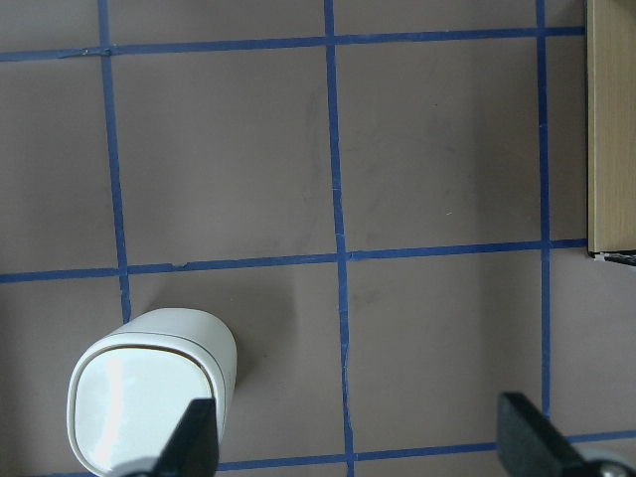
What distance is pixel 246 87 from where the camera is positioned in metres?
0.495

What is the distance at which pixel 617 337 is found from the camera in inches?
21.17

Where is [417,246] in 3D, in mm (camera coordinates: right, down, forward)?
(106, 13, 518)

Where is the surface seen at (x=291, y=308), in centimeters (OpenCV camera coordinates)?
(-3.7, 8.3, 51.9)

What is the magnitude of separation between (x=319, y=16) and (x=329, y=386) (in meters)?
0.410

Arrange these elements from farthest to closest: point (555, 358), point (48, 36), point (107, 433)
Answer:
1. point (555, 358)
2. point (48, 36)
3. point (107, 433)

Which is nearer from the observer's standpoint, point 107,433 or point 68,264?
point 107,433

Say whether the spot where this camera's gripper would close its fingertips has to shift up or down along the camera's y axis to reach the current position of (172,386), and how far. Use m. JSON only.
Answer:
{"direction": "down", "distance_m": 0.071}

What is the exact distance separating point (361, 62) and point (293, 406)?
0.394 m

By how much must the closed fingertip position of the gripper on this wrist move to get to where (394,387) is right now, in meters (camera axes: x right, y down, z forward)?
(0.070, 0.116, 0.372)

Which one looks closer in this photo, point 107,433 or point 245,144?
point 107,433

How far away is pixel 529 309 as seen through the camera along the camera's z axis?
530 mm

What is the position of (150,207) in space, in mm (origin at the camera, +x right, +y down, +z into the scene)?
(-190, -31, 502)

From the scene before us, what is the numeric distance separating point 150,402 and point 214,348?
0.237 ft

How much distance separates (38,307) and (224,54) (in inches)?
13.61

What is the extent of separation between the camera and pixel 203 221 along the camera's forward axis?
50.6 centimetres

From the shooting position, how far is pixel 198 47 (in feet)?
1.602

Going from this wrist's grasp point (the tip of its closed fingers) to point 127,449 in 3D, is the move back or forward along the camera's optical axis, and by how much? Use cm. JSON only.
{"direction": "forward", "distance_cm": 24.4}

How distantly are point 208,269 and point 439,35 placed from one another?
0.361 metres

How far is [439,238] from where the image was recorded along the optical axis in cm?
51.9

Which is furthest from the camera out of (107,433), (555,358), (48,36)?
(555,358)

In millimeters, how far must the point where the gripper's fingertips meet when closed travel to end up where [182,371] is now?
278

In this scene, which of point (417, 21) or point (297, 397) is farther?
point (297, 397)

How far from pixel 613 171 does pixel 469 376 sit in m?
0.281

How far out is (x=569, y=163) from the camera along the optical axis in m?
0.516

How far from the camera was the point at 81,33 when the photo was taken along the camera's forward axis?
482mm

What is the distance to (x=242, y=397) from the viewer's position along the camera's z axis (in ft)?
1.724
